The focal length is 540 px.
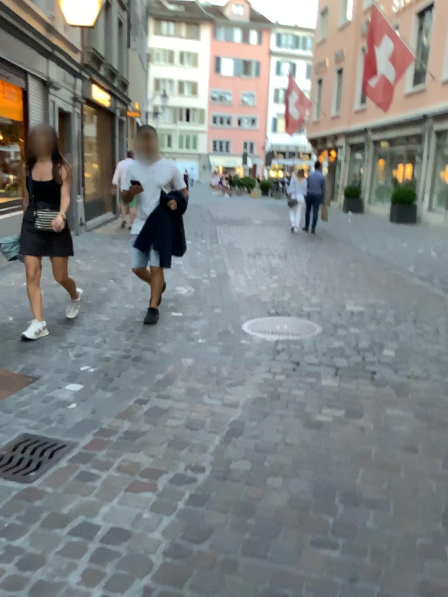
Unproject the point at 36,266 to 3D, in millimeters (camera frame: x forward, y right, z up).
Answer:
(4291, -1483, 255)

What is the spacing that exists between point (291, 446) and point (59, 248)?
8.62ft

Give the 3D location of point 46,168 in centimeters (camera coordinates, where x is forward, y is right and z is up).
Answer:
(413, -135, 99)

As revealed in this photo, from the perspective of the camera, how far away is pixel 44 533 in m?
1.96

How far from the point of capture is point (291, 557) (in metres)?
1.88

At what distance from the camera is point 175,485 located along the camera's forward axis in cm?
229

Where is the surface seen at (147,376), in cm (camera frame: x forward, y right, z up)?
(354, -50, -51)

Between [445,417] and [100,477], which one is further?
[445,417]

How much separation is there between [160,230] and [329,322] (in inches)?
69.5

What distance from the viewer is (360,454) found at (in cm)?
260

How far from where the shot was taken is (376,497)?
2243 mm

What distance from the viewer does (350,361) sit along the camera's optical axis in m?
3.98

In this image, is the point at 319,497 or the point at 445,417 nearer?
the point at 319,497

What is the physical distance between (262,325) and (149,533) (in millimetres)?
2983

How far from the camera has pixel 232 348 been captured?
417 centimetres

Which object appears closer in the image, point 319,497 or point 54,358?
point 319,497

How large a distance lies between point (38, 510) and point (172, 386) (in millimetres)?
1369

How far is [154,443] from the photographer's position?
265 cm

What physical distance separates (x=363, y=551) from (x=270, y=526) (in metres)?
0.34

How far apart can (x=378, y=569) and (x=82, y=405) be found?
1.84 metres

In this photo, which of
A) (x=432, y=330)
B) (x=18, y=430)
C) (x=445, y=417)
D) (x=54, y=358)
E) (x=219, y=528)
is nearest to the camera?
(x=219, y=528)

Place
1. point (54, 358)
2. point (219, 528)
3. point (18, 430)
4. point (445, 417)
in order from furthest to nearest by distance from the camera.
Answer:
point (54, 358) → point (445, 417) → point (18, 430) → point (219, 528)

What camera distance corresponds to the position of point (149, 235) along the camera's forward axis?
15.1 feet
